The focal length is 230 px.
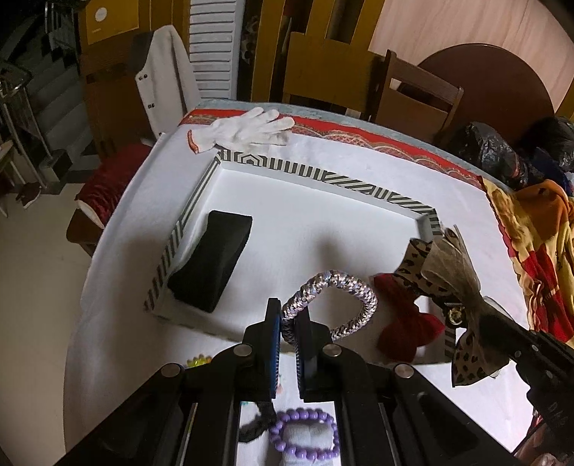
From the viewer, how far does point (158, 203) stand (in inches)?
10.95

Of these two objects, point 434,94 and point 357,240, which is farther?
point 434,94

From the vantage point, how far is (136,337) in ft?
0.607

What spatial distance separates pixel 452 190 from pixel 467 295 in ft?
1.313

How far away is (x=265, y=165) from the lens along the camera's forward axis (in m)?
0.309

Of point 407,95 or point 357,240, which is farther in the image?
point 407,95

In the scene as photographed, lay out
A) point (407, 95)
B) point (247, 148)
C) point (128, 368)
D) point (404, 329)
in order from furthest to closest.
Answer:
point (407, 95), point (247, 148), point (404, 329), point (128, 368)

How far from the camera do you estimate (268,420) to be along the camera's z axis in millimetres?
161

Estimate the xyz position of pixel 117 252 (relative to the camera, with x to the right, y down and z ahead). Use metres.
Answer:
(-0.209, 0.021, 0.231)

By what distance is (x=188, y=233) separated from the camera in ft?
0.818

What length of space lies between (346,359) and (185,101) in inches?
36.21

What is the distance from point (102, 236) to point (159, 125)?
654 mm

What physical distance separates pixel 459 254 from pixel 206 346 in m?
0.232

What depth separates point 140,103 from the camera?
2.106 ft

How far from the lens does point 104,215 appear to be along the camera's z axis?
0.600 meters

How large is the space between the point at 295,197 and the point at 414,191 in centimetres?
23.4

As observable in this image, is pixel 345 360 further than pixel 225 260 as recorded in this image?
No

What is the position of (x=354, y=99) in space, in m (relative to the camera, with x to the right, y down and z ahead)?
(0.263, -0.533, 0.788)

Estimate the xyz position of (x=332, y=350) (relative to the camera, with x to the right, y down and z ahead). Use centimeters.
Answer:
(1.6, 4.2, 7.4)

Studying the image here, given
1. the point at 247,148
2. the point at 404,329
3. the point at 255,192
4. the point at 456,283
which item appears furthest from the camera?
the point at 247,148

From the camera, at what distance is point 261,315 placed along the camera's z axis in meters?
0.222

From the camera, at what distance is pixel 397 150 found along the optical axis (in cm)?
44.9

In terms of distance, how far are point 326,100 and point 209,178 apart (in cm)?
75.1
